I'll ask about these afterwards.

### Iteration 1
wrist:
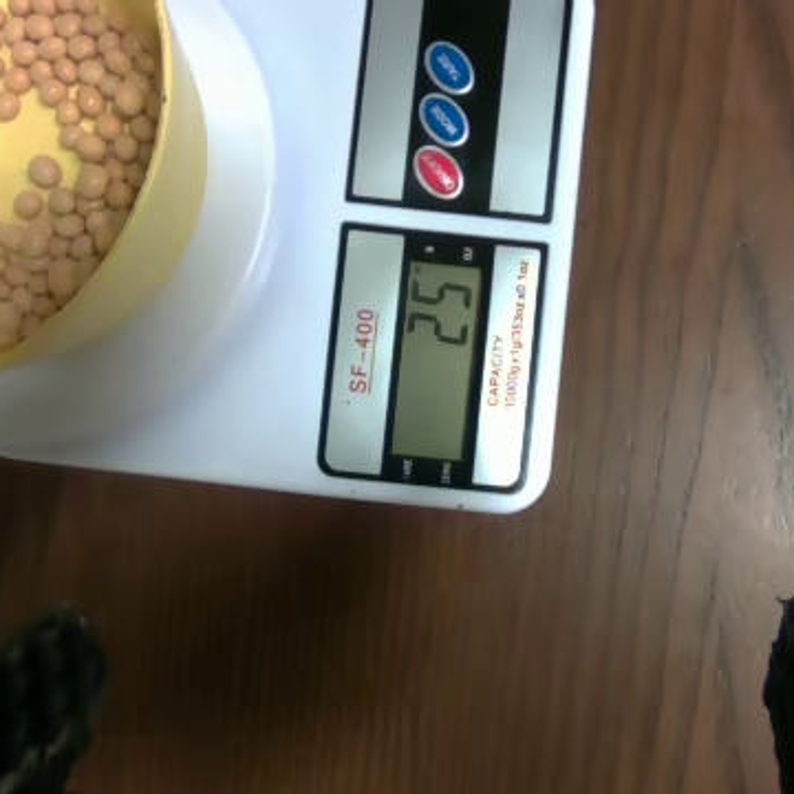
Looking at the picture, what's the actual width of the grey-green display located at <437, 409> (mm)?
about 20 mm

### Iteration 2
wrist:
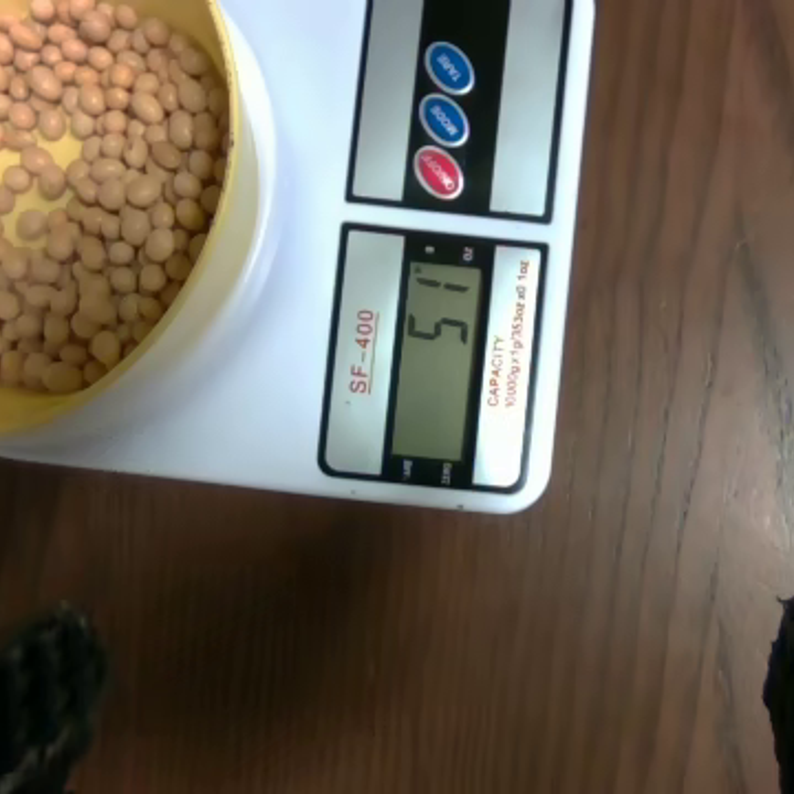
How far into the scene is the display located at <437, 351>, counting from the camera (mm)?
about 195 mm
